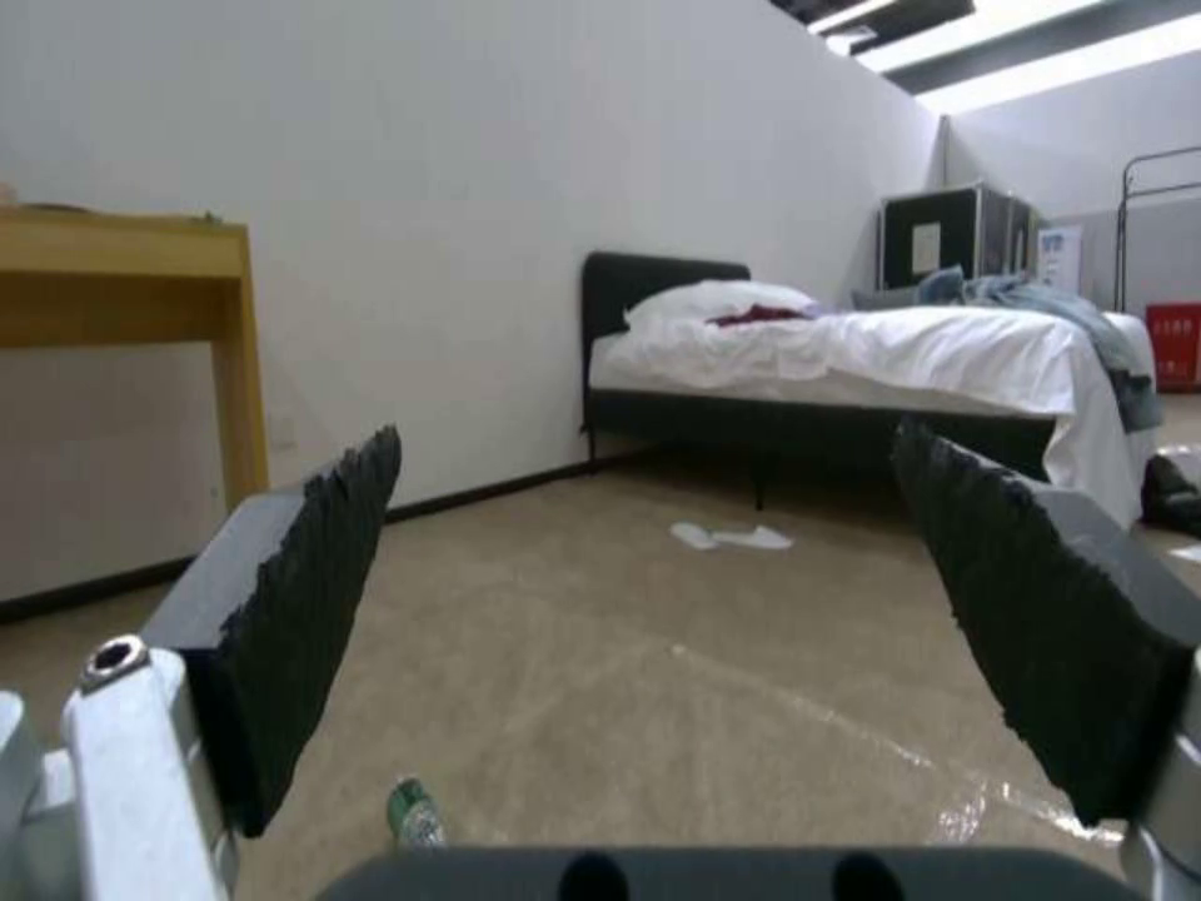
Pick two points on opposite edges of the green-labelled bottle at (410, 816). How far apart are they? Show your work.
Real size ≈ 6.9 cm
Edge pixels: (388, 823), (437, 808)
Size in the image = √((437 - 388)² + (823 - 808)²) = 51 px
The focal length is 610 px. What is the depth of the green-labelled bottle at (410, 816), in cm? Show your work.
Distance from the camera = focal length × real size / size in the image = 610 × 6.9 / 51 = 82.5 cm
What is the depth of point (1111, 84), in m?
4.91
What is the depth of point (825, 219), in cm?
451.2
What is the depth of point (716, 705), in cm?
118.8
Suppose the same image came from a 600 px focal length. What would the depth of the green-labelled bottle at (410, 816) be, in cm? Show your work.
Distance from the camera = focal length × real size / size in the image = 600 × 6.9 / 51 = 81.2 cm
